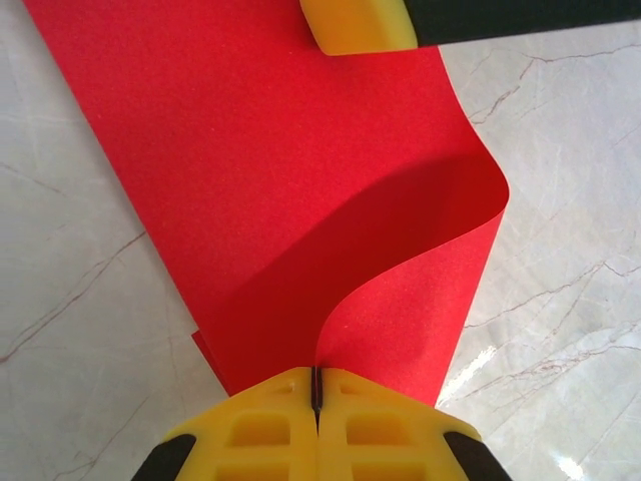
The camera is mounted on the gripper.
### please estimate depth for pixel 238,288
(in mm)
93

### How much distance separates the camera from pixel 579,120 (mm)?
145

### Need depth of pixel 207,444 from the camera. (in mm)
61

